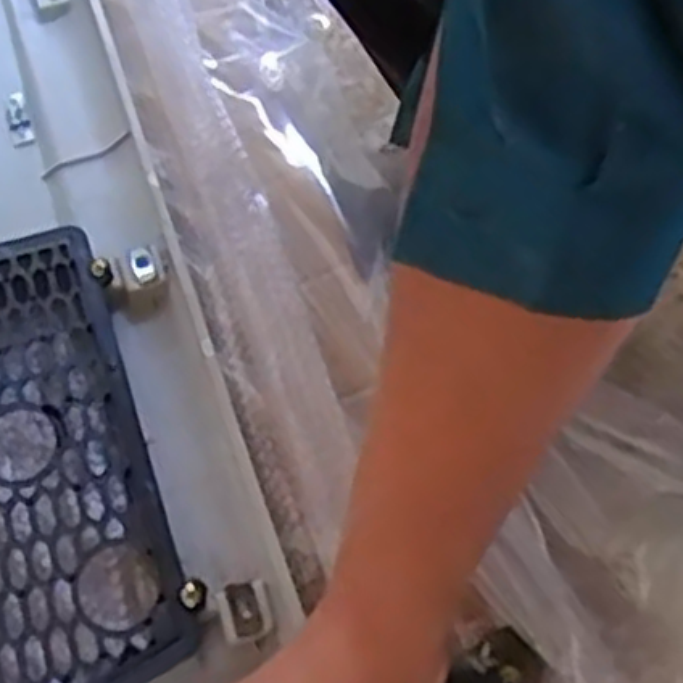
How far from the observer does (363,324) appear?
57.4 centimetres

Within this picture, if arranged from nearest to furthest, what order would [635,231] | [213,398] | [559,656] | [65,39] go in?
[635,231], [559,656], [213,398], [65,39]

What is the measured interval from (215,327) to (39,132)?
193 mm

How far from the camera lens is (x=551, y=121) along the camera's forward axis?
317 mm

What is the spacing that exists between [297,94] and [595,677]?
36.9cm

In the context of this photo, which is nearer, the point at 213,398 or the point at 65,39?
the point at 213,398

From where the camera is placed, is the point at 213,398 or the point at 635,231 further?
the point at 213,398

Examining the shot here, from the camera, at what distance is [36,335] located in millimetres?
564

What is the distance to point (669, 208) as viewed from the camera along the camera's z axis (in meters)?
0.356

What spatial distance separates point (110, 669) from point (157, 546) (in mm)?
58

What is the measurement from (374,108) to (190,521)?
1.059ft

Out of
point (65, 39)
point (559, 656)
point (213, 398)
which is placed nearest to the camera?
point (559, 656)

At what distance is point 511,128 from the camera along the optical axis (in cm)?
32.3

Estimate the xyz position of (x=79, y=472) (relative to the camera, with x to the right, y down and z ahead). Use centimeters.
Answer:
(-13.6, 6.8, 54.2)

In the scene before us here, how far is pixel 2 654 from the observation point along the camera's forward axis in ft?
1.637

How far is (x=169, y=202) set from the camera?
2.015 ft

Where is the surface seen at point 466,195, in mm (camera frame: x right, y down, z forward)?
(41, -49, 351)

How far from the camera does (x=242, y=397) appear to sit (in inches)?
22.04

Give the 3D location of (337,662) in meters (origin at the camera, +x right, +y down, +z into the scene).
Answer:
(-0.003, 0.120, 0.420)

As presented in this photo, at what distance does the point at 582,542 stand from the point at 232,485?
21.0 centimetres

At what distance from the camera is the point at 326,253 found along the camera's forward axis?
1.905 ft

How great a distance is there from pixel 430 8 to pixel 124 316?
0.254 metres
